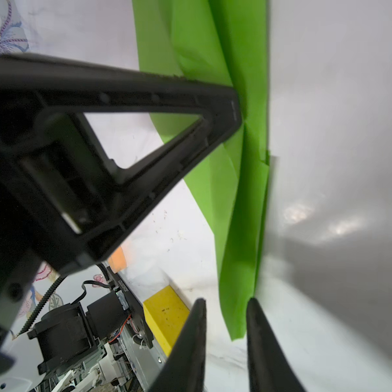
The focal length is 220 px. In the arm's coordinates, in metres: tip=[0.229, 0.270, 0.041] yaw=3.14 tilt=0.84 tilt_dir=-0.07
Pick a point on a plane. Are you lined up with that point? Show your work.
Plane: at (250, 216)
Spot straight below the gripper: (260, 277)
Offset right in the picture ~ -0.007 m
Offset up in the picture ~ 0.031 m
Picture right, in the arm's axes = (cos(yaw), sin(yaw)) = (cos(3.14), sin(3.14)) = (-1.000, 0.002)
Picture up, in the arm's axes = (-sin(yaw), cos(yaw)) = (-0.002, -1.000)
Move = offset right * picture right + offset up * picture up = -0.007 * (-1.000, 0.002) + 0.031 * (-0.002, -1.000) = (0.007, -0.031) m
New position = tip + move = (0.229, 0.270) + (0.007, -0.031) = (0.236, 0.239) m
Distance to move = sqrt(0.007**2 + (-0.031)**2) = 0.032 m
Lined up (within 0.02 m)? 0.032 >= 0.02, so no
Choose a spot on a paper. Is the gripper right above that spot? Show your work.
Paper: at (255, 105)
Spot straight below the gripper: (260, 277)
Offset right in the picture ~ -0.008 m
Offset up in the picture ~ 0.077 m
Picture right, in the arm's axes = (cos(yaw), sin(yaw)) = (cos(3.14), sin(3.14)) = (-1.000, 0.002)
Picture up, in the arm's axes = (-sin(yaw), cos(yaw)) = (-0.002, -1.000)
Move = offset right * picture right + offset up * picture up = -0.008 * (-1.000, 0.002) + 0.077 * (-0.002, -1.000) = (0.008, -0.077) m
New position = tip + move = (0.229, 0.270) + (0.008, -0.077) = (0.237, 0.193) m
Distance to move = sqrt(0.008**2 + (-0.077)**2) = 0.077 m
Lined up (within 0.02 m)? 0.077 >= 0.02, so no
